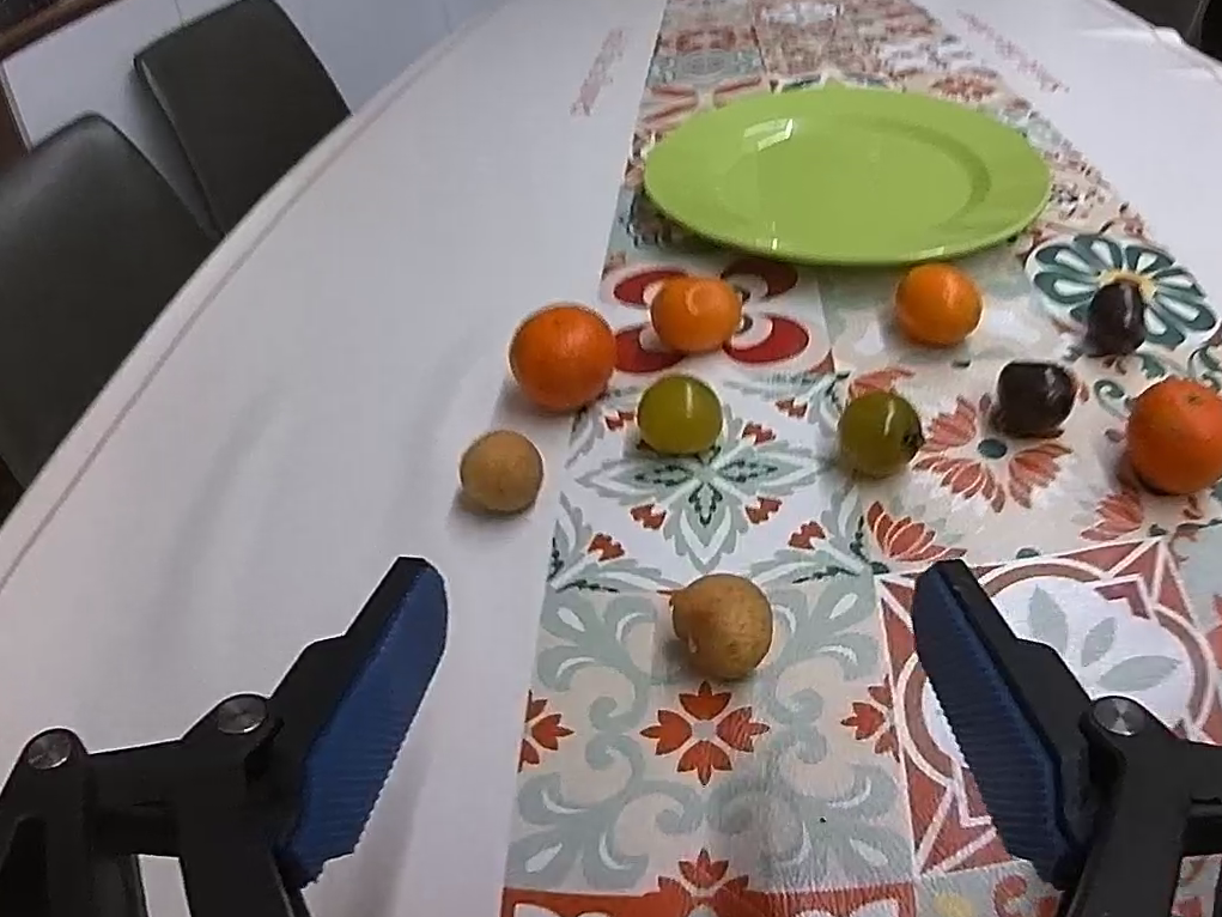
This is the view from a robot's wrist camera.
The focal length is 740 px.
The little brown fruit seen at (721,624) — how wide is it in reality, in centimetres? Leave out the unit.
2.5
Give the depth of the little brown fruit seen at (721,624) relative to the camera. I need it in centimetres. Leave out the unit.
17.4
